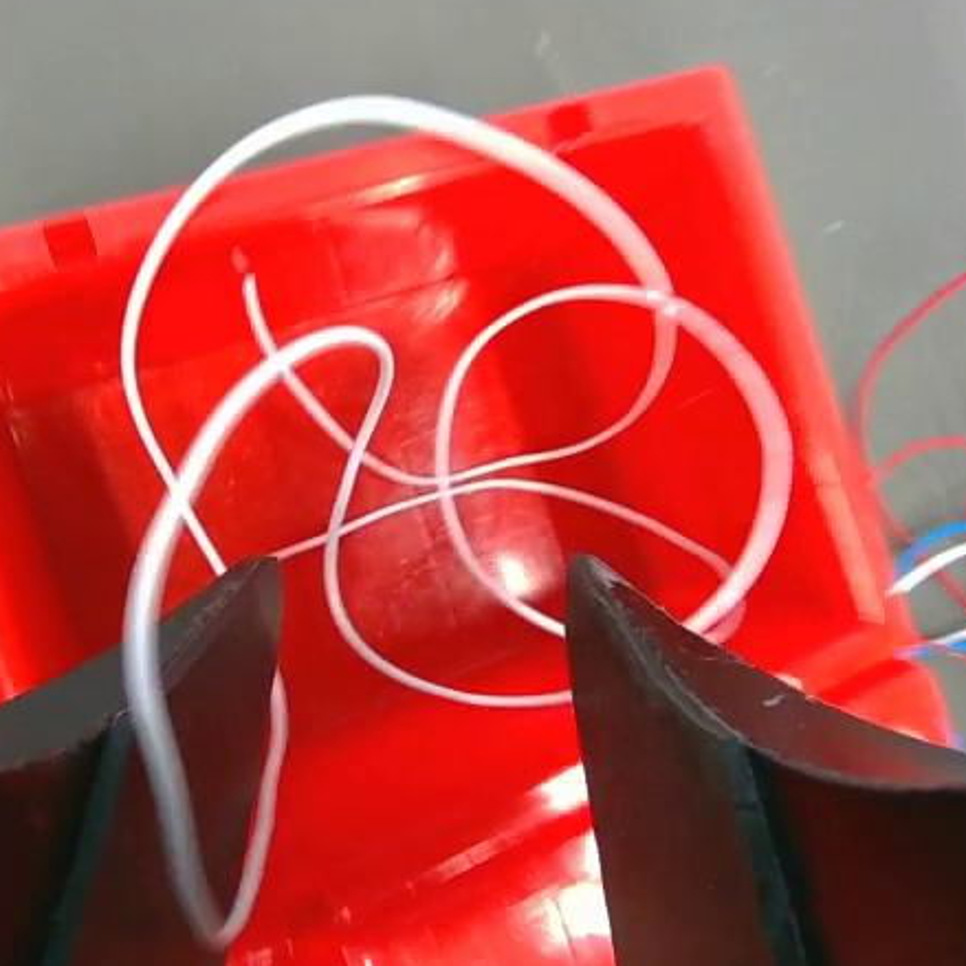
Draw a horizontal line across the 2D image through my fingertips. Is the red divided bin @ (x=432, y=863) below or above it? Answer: The red divided bin @ (x=432, y=863) appears below the fingertips in the 2D image.
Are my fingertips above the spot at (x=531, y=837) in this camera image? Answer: Yes.
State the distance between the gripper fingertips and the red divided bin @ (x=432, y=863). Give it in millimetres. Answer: 46 mm from the fingertips.
